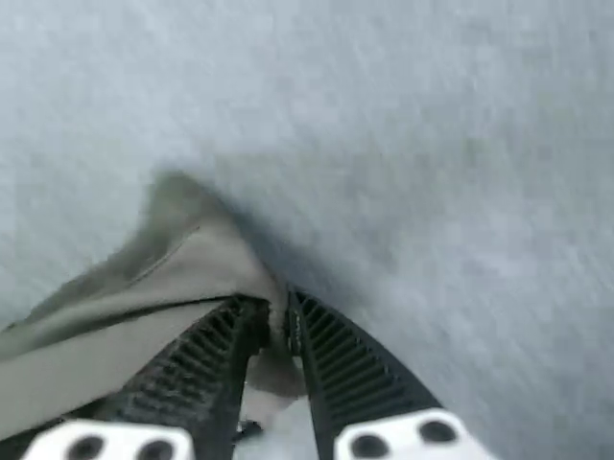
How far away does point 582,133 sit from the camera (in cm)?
21.2

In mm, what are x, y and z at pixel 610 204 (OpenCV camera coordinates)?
(151, -10, 213)

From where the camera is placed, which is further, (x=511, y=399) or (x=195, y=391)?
(x=511, y=399)

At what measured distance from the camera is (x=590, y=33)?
18.7 centimetres

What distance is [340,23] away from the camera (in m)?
0.206

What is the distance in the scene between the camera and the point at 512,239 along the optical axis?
0.727 ft

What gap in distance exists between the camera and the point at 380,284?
232mm

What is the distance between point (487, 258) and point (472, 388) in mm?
70

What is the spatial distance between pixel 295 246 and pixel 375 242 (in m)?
0.043

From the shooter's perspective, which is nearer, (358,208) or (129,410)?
(129,410)

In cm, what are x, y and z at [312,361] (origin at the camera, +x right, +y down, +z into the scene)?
(0.2, 3.2, 10.0)

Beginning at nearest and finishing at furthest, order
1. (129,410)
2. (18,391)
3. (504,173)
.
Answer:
(129,410), (18,391), (504,173)

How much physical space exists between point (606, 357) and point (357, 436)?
0.207 metres

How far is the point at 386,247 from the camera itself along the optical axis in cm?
23.0

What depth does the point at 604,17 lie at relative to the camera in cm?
18.3

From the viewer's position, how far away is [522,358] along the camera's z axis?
227mm

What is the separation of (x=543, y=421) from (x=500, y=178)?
129mm

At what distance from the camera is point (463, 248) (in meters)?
0.225

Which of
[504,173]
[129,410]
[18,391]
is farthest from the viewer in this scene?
[504,173]

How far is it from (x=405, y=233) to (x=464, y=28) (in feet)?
0.328

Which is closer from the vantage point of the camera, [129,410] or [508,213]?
[129,410]

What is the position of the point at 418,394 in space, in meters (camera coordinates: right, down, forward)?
(0.023, 0.034, 0.088)

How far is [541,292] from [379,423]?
0.588 feet
